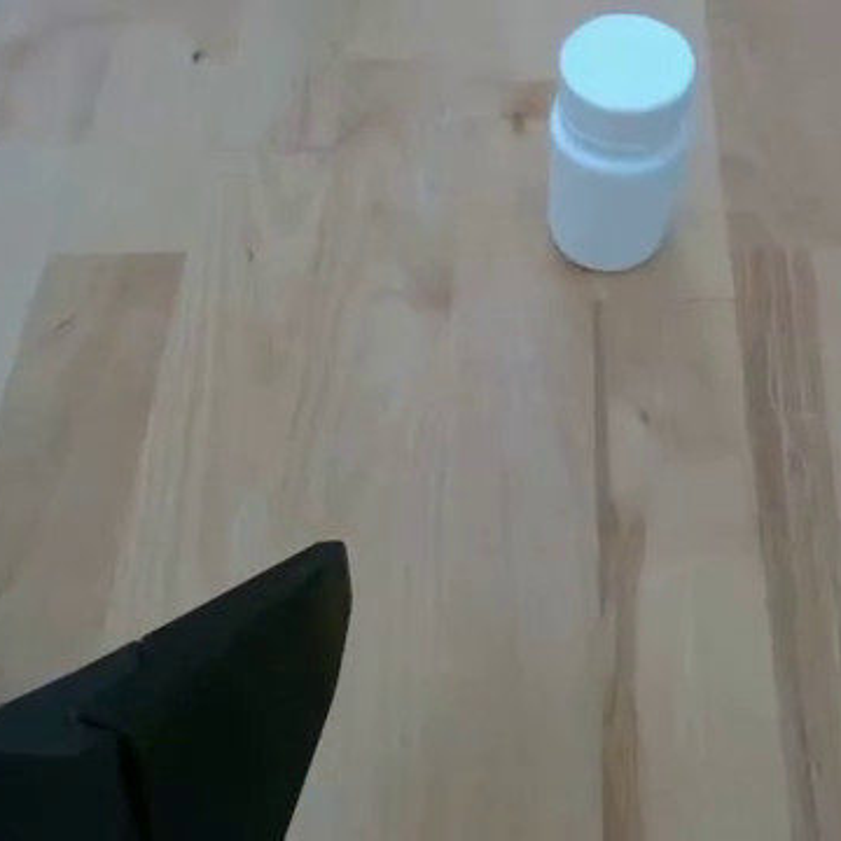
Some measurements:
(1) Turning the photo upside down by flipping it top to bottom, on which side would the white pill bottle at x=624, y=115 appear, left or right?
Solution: Right.
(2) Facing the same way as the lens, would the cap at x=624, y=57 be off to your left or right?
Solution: Right.
